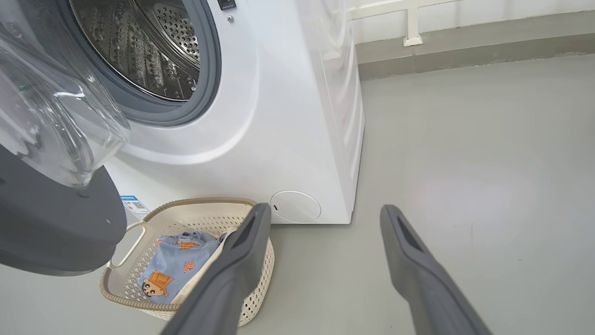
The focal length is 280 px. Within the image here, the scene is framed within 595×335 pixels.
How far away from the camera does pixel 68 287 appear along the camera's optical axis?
0.71 meters

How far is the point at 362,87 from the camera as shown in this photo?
1122mm

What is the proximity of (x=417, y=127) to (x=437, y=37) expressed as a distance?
565mm

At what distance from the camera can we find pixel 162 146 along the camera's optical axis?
1.918 feet

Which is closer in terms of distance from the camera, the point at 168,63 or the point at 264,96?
the point at 264,96

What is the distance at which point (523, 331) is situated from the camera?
1.217ft

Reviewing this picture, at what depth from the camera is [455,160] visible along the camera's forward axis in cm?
68.3

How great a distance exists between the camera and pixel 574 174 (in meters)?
0.55

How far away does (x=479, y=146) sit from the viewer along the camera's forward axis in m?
0.69

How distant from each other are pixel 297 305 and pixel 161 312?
0.754ft

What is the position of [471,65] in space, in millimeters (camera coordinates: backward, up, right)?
(-1033, 384, 654)

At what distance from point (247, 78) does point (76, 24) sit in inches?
14.23

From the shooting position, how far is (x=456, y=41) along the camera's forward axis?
1082 millimetres

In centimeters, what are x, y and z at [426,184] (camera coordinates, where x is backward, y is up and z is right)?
(-64.7, -4.1, 30.8)

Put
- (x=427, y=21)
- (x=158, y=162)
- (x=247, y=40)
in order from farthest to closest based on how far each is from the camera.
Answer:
1. (x=427, y=21)
2. (x=158, y=162)
3. (x=247, y=40)

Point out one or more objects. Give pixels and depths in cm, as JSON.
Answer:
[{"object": "clothes", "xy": [173, 260], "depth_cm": 53.8}]

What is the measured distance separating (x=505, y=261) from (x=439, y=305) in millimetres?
534

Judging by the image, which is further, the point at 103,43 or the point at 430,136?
the point at 430,136
